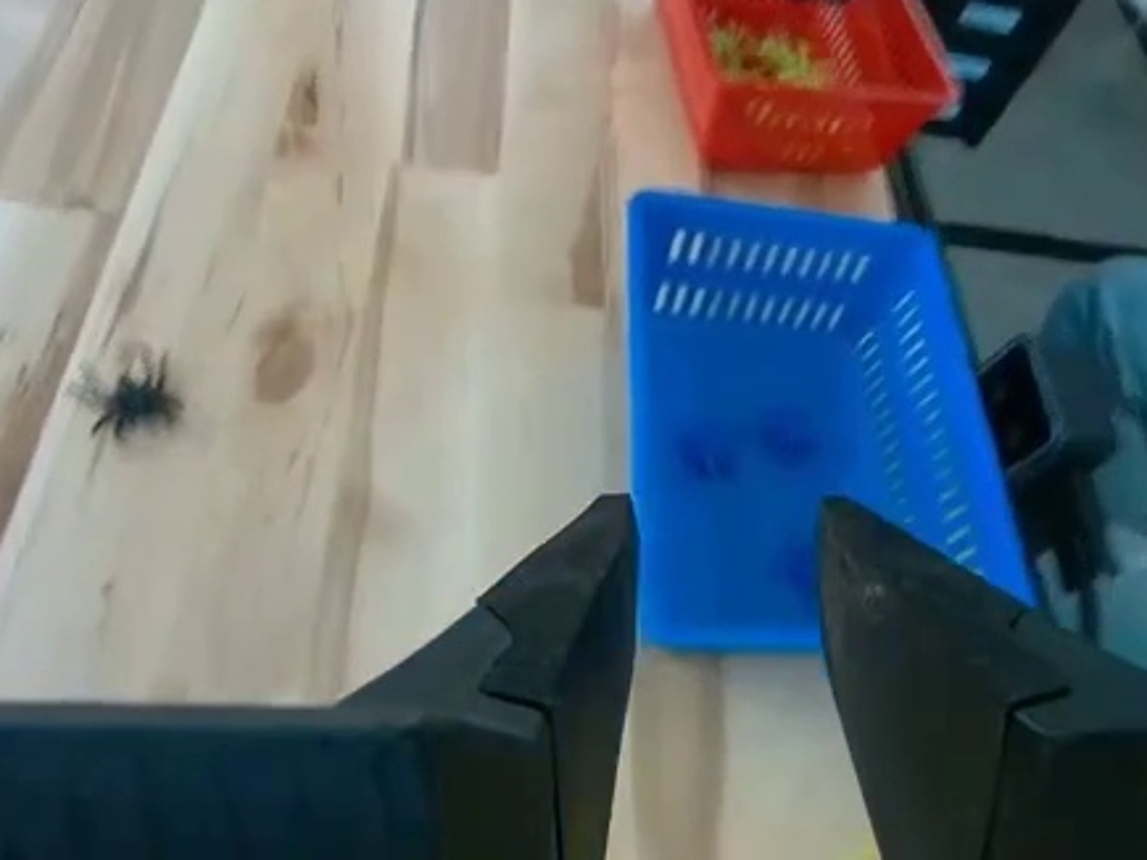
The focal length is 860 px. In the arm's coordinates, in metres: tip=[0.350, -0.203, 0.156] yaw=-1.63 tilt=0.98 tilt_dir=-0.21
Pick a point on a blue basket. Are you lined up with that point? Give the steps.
Blue basket: at (797, 439)
Going straight down, the gripper lands at: (562, 790)
Gap right in the picture ~ 0.080 m
Gap up in the picture ~ 0.125 m
Picture right, in the arm's axes = (cos(yaw), sin(yaw)) = (cos(-1.63), sin(-1.63)) = (-0.059, -0.998)
Picture up, in the arm's axes = (-sin(yaw), cos(yaw)) = (0.998, -0.059)
Move = gap right * picture right + gap up * picture up = 0.080 * (-0.059, -0.998) + 0.125 * (0.998, -0.059) = (0.120, -0.087) m
Target = tip + move = (0.350, -0.203) + (0.120, -0.087) = (0.470, -0.290) m
Length of the move = sqrt(0.120**2 + (-0.087)**2) = 0.148 m
Lined up (within 0.02 m)? 0.148 >= 0.02, so no
